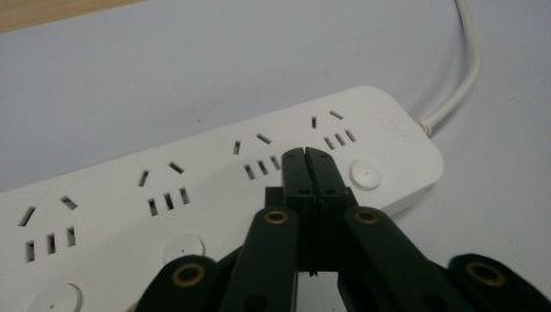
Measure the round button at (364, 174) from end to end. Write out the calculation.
Physical span ≈ 1.4 cm
Opposite edges: (354, 164), (376, 186)
Span in pixels = sqrt((376 - 354)^2 + (186 - 164)^2) = 31 px
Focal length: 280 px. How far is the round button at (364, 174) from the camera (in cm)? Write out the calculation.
Distance = focal length * physical span / span in pixels = 280 * 1.4 / 31 = 12.6 cm
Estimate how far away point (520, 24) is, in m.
0.278
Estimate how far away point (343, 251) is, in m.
0.074
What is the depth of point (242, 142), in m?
0.134
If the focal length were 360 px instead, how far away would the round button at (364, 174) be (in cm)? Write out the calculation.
Distance = focal length * physical span / span in pixels = 360 * 1.4 / 31 = 16.3 cm
